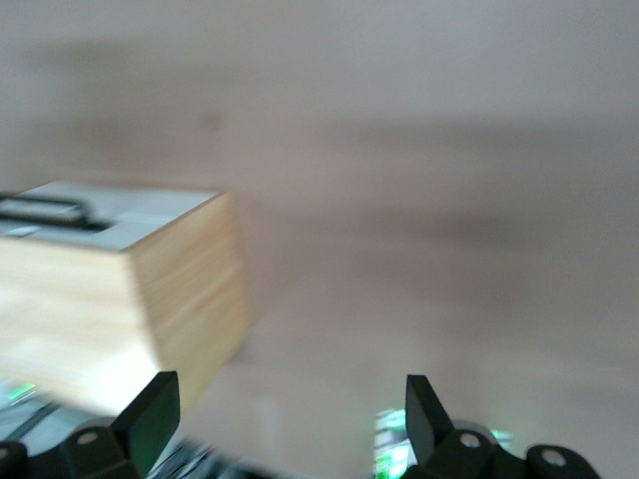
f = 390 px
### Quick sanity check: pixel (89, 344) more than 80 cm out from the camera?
No

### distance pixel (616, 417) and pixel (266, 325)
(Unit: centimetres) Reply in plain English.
Around 52 cm.

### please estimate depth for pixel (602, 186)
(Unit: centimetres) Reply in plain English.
The camera is 41 cm from pixel (602, 186).

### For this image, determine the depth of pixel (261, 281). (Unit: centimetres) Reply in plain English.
About 61 cm from the camera.

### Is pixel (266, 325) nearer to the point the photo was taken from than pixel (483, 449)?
No

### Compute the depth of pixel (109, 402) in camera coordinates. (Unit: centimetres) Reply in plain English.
Roughly 51 cm.

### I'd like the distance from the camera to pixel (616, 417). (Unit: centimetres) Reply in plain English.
I'd estimate 52 cm.

